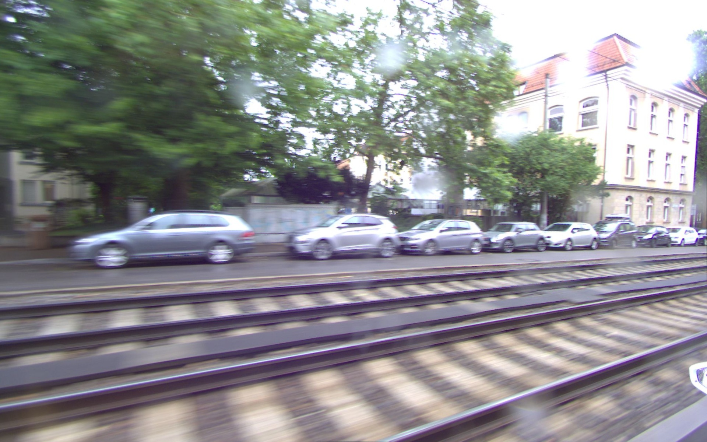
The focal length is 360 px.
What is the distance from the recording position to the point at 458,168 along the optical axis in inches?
804

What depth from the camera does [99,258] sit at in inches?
350

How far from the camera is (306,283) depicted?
7.00 m

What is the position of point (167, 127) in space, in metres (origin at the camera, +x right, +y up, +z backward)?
(-5.66, 2.77, -10.88)

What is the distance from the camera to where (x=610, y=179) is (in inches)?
1209

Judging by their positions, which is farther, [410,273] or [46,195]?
[46,195]

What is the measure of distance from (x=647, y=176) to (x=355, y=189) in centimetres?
3015

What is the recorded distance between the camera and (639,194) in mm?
33302

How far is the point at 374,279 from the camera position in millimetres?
7701

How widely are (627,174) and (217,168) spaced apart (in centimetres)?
3478

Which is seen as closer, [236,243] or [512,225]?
[236,243]

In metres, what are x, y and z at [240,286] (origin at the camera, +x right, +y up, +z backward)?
(-2.15, -1.11, -6.73)

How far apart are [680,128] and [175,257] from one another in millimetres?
48765

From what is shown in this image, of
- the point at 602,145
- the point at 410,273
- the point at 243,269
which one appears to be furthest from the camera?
the point at 602,145

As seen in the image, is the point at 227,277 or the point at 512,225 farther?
the point at 512,225

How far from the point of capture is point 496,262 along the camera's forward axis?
35.1ft

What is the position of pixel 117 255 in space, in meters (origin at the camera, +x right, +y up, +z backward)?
(-6.05, -0.76, -9.17)

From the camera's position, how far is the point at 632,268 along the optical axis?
473 inches

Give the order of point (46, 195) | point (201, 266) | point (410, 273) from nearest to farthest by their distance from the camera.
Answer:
point (410, 273) → point (201, 266) → point (46, 195)

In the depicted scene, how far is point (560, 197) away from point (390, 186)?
16246 mm

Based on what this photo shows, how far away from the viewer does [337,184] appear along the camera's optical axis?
65.9 feet

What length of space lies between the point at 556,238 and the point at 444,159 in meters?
8.36

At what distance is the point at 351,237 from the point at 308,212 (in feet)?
14.0
